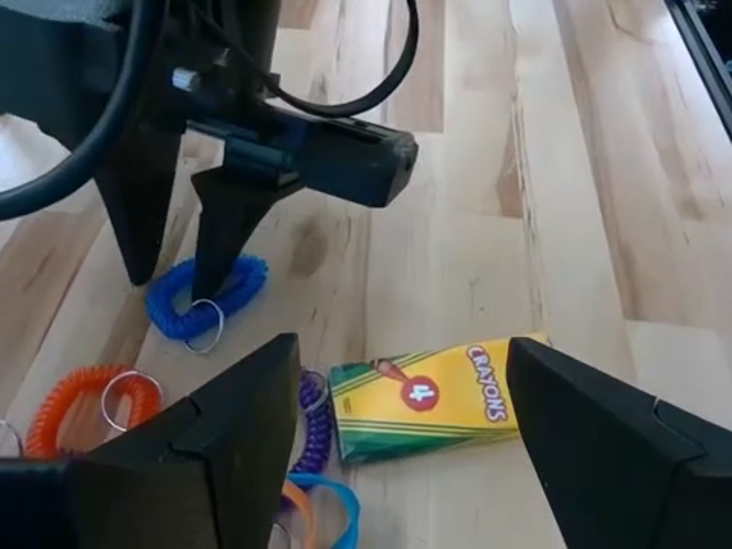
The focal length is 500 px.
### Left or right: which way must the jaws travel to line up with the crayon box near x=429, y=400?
Right

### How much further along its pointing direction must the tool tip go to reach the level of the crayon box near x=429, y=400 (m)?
0.072 metres

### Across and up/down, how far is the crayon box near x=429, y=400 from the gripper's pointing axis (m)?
Right by 0.018 metres, down by 0.058 metres

